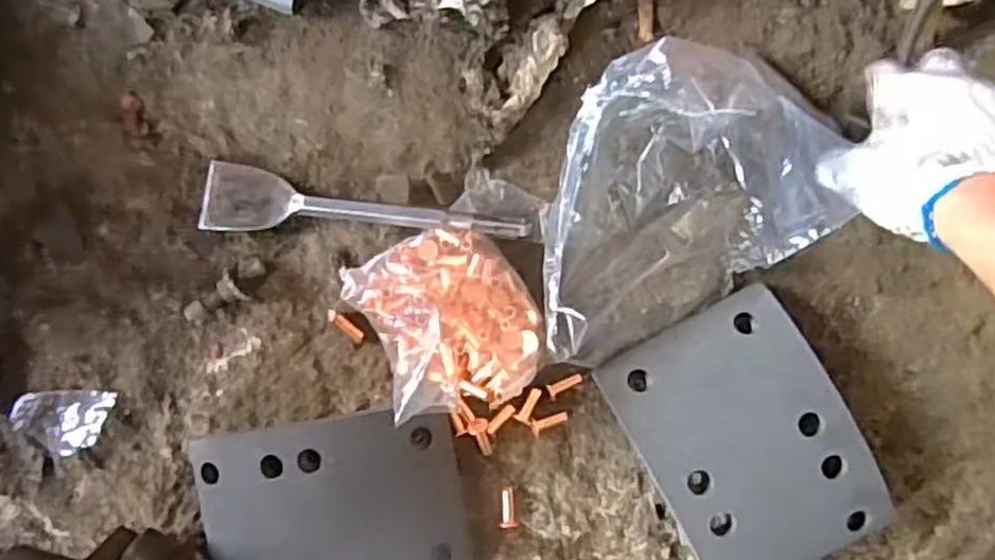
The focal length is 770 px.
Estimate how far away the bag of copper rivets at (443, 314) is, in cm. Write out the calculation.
Endpoints: (422, 231), (498, 401)
Physical size: about 12.5 cm
Apparent size = sqrt((498 - 422)^2 + (401 - 231)^2) = 186 px
Distance = focal length * physical size / apparent size = 770 * 12.5 / 186 = 51.7 cm
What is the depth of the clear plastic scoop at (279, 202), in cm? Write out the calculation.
Endpoints: (203, 196), (540, 237)
Physical size: about 23.6 cm
Apparent size = sqrt((540 - 203)^2 + (237 - 196)^2) = 339 px
Distance = focal length * physical size / apparent size = 770 * 23.6 / 339 = 53.6 cm
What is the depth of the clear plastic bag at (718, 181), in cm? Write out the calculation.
Endpoints: (664, 37), (664, 329)
Physical size: about 19.1 cm
Apparent size = 329 - 37 = 292 px
Distance = focal length * physical size / apparent size = 770 * 19.1 / 292 = 50.4 cm
